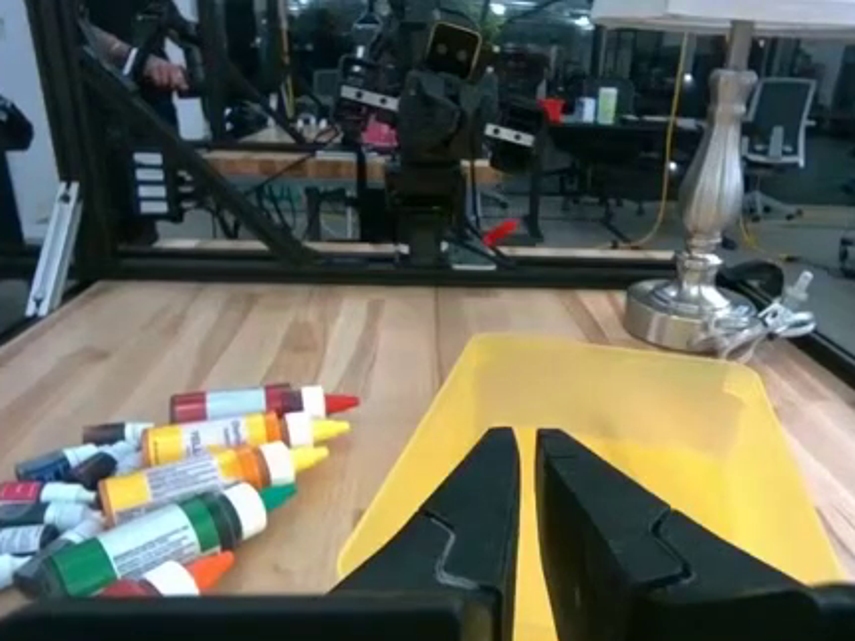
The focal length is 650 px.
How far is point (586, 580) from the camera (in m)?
0.081
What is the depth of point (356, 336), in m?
0.601
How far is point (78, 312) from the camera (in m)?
0.624
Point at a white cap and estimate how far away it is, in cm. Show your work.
Pixel: (244, 497)
Edge pixels: (238, 485), (258, 533)
Size in pixels = √((258 − 238)² + (533 − 485)²) = 52 px
True size ≈ 2.6 cm
Distance = focal length × true size / size in pixels = 650 × 2.6 / 52 = 32.5 cm
